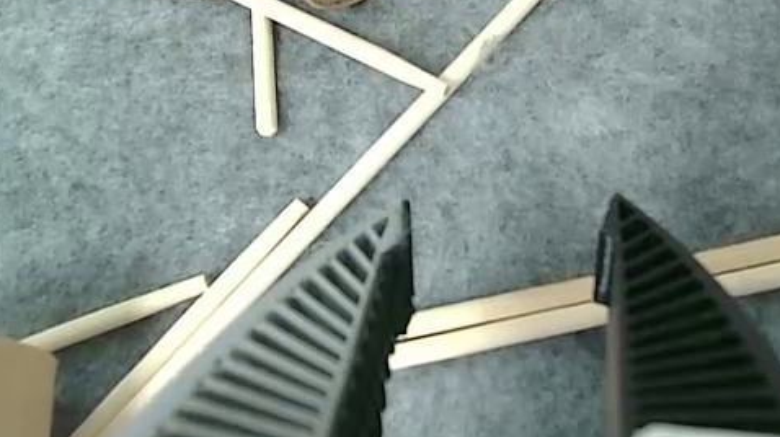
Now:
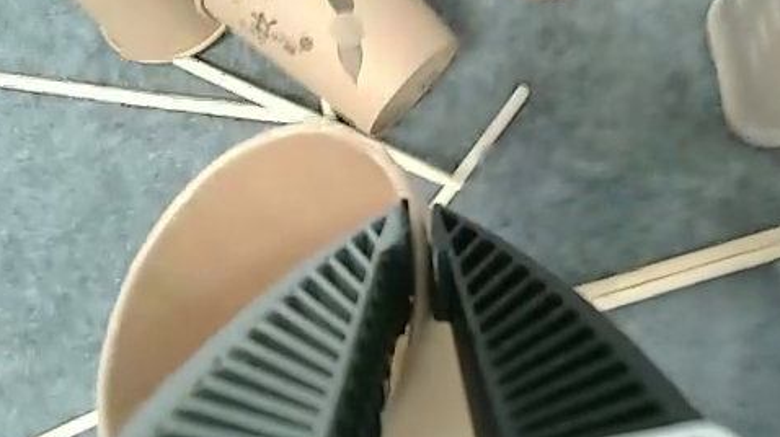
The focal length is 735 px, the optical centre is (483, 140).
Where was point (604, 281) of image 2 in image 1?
hidden
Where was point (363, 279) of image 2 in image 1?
on the gripper
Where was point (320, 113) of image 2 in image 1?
out of view
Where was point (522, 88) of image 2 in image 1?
out of view
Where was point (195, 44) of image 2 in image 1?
out of view
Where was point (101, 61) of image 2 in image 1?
out of view
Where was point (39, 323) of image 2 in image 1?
out of view
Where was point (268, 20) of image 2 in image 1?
out of view
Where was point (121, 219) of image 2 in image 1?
out of view
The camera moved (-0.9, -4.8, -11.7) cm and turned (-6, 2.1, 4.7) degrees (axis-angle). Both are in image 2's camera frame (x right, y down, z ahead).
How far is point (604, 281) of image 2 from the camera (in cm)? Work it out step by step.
Same point in image 1: hidden, so can't triangulate
Estimated depth ≈ 29.1 cm
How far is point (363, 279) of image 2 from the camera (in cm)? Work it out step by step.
Same point in image 1: it moves with the camera, so can't triangulate
Estimated depth ≈ 11.4 cm
